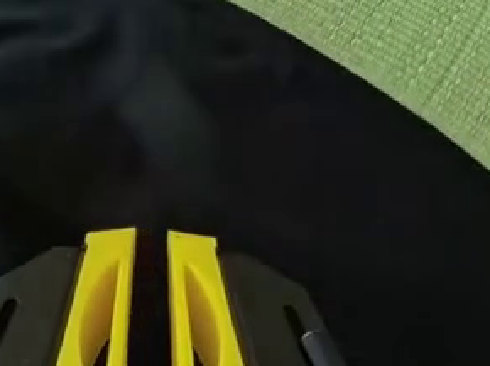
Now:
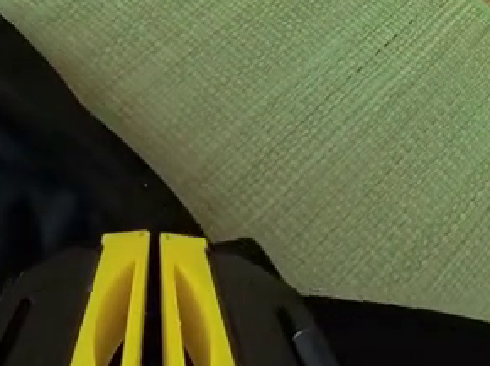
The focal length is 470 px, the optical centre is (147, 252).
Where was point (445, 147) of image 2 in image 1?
[341, 48]
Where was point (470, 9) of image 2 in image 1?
out of view
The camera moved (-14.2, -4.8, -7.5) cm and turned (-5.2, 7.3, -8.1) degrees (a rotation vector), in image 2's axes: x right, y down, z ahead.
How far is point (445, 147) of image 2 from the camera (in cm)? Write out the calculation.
Same point in image 1: (341, 48)
Lens distortion: too large to triangulate
Depth ≈ 34.1 cm
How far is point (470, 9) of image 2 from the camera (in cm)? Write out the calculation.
Same point in image 1: out of view, so can't triangulate
Depth ≈ 36.2 cm
